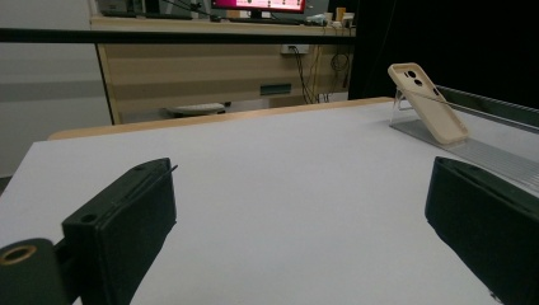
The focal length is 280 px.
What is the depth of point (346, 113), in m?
0.574
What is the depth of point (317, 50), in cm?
169.9
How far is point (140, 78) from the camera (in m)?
1.346
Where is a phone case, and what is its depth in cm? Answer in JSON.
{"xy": [448, 130], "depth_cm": 44.5}
